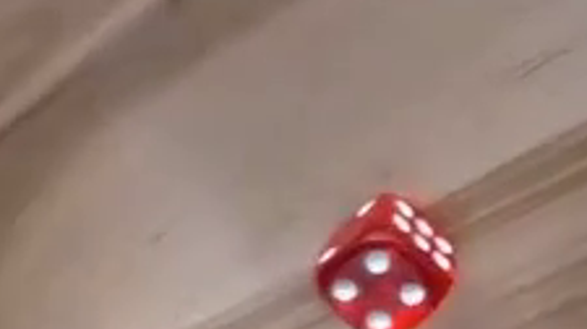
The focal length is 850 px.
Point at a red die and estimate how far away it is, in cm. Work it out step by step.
Position in the image: (384, 275)
Edges: (339, 315), (431, 223)
Apparent span = sqrt((431 - 339)^2 + (315 - 223)^2) = 130 px
True span: about 1.8 cm
Depth = focal length * true span / apparent span = 850 * 1.8 / 130 = 11.8 cm
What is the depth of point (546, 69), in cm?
10.5
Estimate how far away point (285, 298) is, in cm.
12.9
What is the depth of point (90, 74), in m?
0.121
